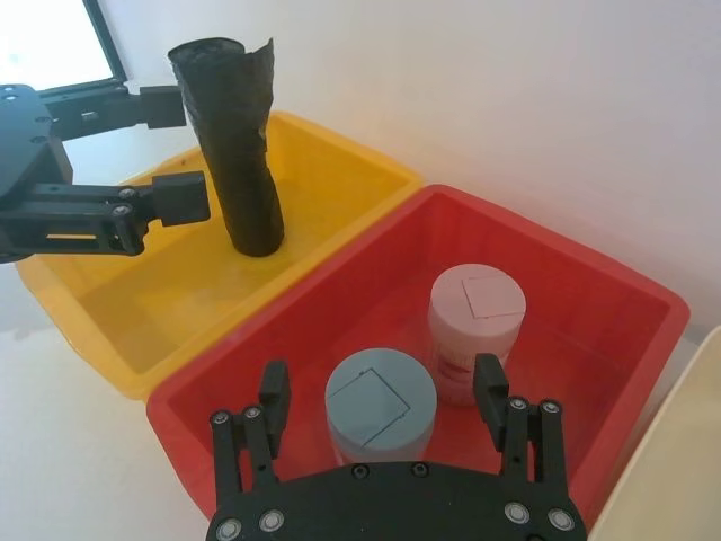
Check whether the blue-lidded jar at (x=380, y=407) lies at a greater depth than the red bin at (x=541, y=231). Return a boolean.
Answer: false
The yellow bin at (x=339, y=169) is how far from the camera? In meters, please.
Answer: 0.383
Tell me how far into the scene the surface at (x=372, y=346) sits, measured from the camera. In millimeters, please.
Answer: 313
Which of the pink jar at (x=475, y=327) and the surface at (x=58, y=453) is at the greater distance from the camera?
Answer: surface at (x=58, y=453)
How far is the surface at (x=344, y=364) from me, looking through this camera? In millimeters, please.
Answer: 205
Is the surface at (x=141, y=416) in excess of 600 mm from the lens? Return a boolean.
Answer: false
